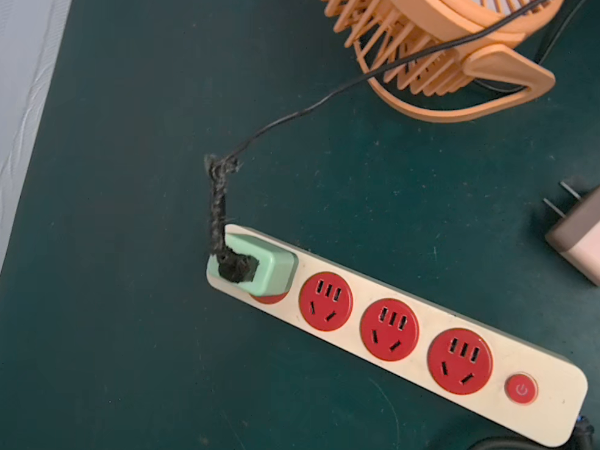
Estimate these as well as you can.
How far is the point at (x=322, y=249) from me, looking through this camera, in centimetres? The depth is 30.0 cm.
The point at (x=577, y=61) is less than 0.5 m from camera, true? yes
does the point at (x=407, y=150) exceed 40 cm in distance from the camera no
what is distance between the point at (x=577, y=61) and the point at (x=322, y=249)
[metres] Looks like 0.200 m.
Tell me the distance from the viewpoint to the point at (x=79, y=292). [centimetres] 36.9 cm, roughly.
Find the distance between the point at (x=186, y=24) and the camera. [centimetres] 36.2 cm, roughly.
